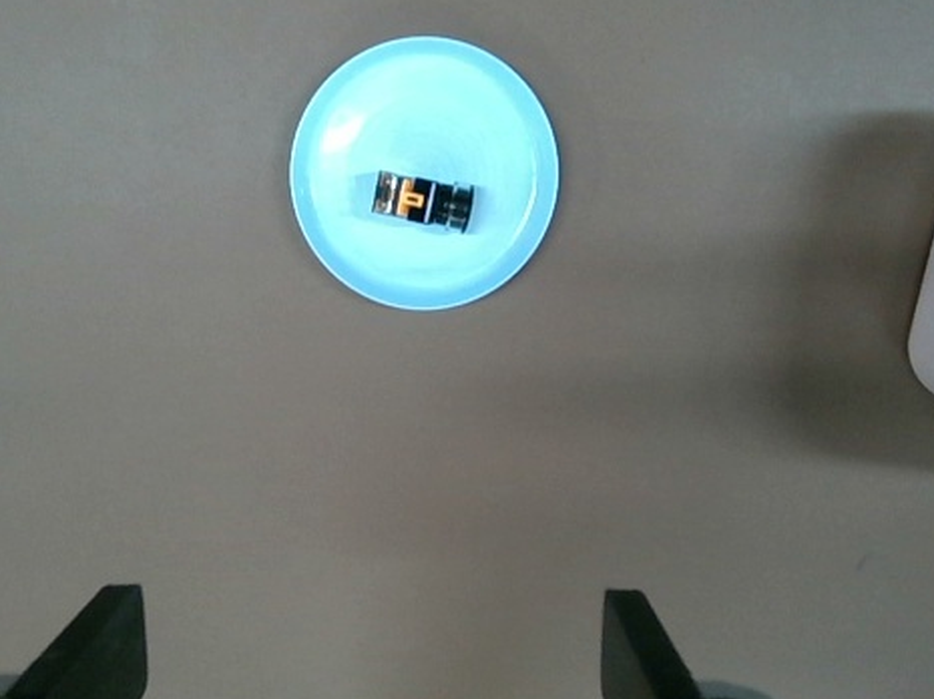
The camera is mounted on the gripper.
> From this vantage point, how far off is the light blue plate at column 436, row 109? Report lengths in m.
0.54 m.
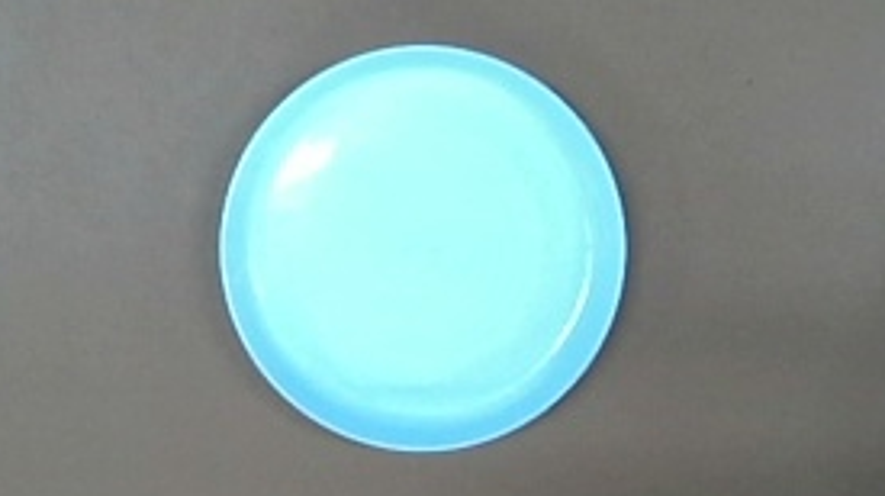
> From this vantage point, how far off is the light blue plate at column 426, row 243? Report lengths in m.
0.59 m.
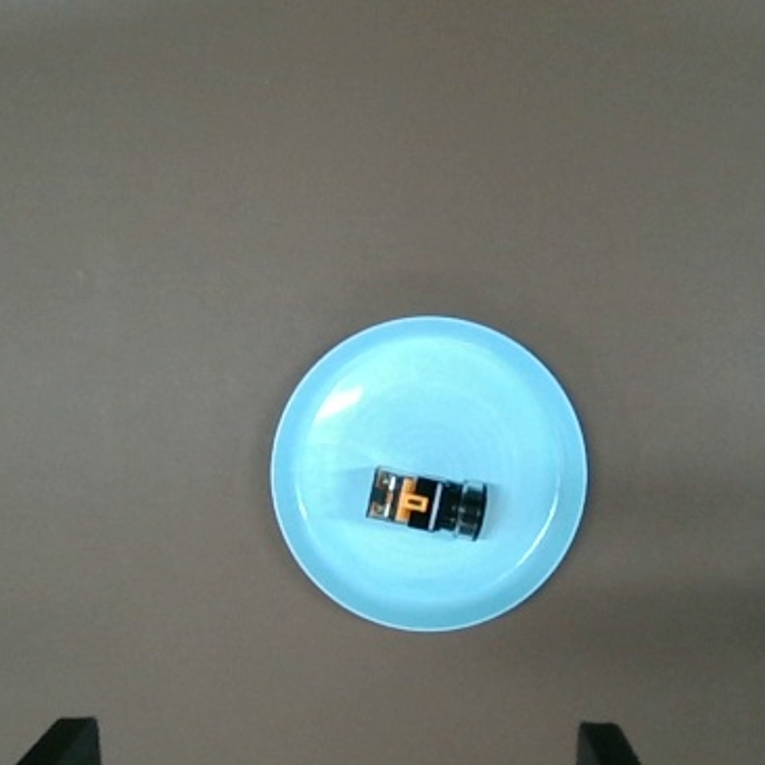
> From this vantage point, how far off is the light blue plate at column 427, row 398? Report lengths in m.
0.49 m.
